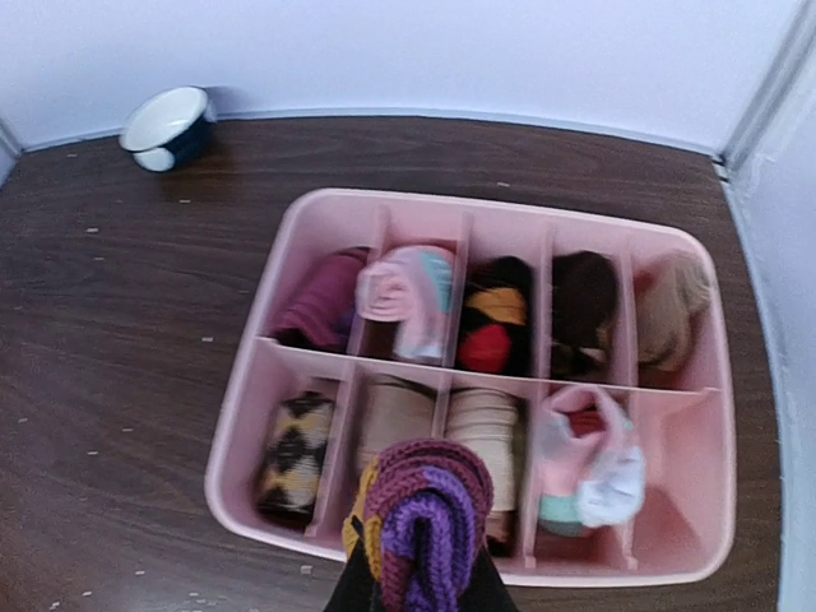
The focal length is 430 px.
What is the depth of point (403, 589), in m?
0.060
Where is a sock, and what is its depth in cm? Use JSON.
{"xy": [494, 328], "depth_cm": 28.8}
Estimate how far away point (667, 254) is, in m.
0.286
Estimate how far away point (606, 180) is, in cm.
40.7
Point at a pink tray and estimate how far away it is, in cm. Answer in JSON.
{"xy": [678, 541], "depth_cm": 22.2}
